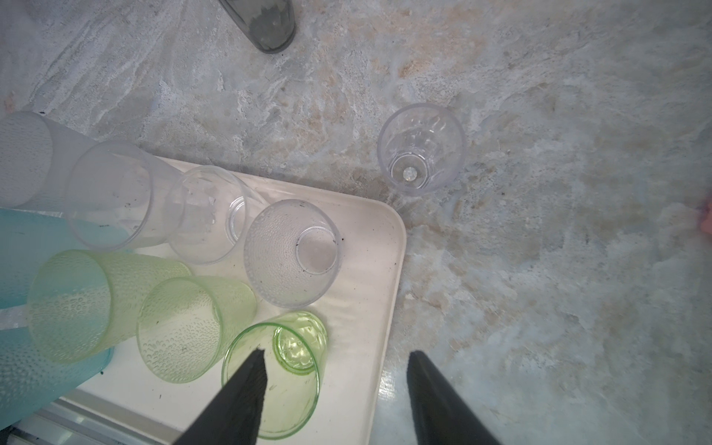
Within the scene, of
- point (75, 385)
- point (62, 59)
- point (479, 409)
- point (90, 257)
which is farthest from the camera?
point (62, 59)

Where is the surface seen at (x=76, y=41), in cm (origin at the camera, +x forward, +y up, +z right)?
(34.2, 23.3, -35.7)

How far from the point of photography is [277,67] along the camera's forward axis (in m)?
0.29

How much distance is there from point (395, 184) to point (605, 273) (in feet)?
0.65

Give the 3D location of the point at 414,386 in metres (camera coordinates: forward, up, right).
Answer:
(0.086, -0.053, 0.027)

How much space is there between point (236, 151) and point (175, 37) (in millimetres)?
170

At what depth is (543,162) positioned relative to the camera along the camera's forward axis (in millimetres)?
237

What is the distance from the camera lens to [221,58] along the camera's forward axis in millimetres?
303

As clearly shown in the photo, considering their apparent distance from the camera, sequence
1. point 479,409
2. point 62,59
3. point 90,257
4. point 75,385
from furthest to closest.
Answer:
1. point 62,59
2. point 75,385
3. point 479,409
4. point 90,257

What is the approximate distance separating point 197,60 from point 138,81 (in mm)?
85

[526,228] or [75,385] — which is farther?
[75,385]

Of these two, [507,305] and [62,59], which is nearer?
[507,305]

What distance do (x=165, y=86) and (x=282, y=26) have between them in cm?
16.7

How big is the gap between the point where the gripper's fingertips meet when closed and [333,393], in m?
0.18

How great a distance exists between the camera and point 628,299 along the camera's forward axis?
21.6 cm

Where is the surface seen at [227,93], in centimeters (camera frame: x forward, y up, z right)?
(29.8, 14.3, -13.1)

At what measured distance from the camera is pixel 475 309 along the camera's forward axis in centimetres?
23.5

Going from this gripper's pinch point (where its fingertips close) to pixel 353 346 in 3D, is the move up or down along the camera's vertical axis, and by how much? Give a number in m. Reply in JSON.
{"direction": "down", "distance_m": 0.064}

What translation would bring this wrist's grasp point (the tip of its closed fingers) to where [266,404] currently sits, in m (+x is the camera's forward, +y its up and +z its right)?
(0.114, -0.091, -0.058)

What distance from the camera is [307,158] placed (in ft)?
0.90

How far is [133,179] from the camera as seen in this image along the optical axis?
20.2 centimetres

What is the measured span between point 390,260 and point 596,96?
0.795 ft

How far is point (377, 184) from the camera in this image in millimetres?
261

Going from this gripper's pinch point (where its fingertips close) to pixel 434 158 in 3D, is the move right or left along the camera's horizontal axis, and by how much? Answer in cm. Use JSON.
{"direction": "right", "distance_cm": 9.3}

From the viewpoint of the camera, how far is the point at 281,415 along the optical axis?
191mm

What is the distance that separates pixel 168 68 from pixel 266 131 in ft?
0.52

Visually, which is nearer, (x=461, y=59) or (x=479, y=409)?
(x=479, y=409)
